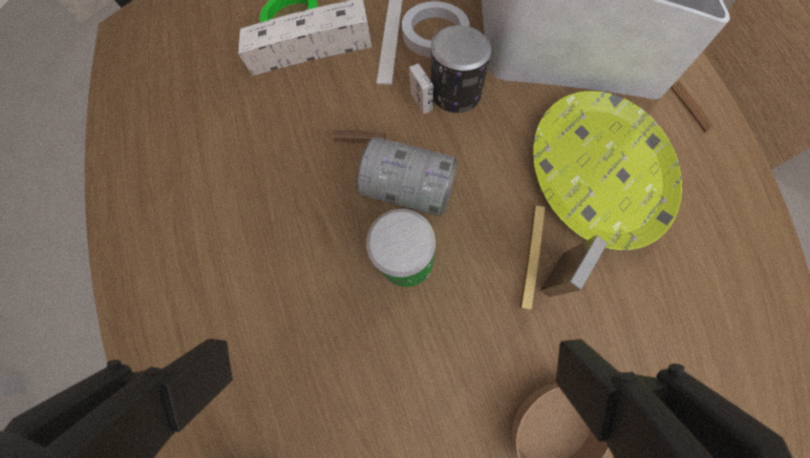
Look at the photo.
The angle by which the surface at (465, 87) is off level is 90°.
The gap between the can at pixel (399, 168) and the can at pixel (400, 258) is 25 mm.
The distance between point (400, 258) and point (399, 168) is 120 mm.
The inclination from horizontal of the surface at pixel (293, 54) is 90°.
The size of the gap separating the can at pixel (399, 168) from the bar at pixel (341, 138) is 17 mm.
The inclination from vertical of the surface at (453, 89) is 0°.
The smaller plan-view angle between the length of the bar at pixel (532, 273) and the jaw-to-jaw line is 78°.
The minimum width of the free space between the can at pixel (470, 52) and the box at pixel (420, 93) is 7 mm.
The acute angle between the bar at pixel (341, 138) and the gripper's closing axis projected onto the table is 5°.
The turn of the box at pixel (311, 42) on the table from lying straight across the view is 10°.
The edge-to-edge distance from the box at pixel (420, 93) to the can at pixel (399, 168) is 72 mm.
